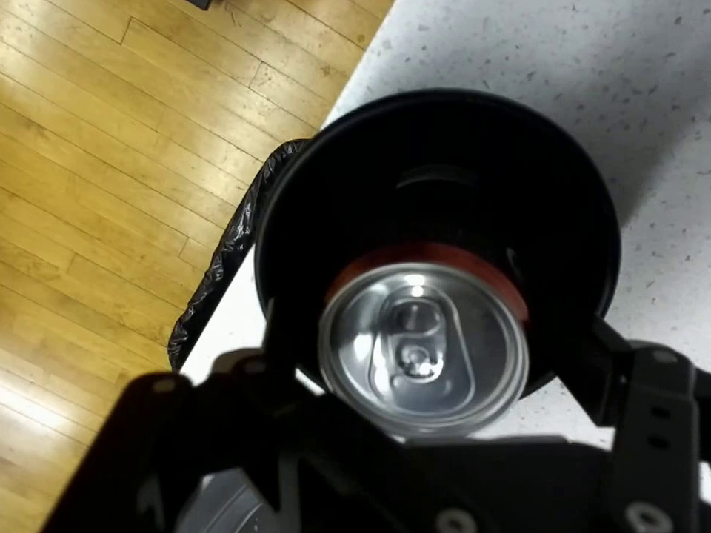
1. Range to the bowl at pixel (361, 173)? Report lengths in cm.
18.3 cm
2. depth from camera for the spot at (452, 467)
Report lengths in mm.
92 mm
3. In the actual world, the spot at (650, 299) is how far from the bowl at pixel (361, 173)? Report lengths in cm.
15.0 cm
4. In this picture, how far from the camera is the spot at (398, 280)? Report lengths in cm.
14.5 cm
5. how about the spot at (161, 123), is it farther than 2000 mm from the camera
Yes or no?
no
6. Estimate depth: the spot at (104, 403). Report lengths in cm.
132.6 cm
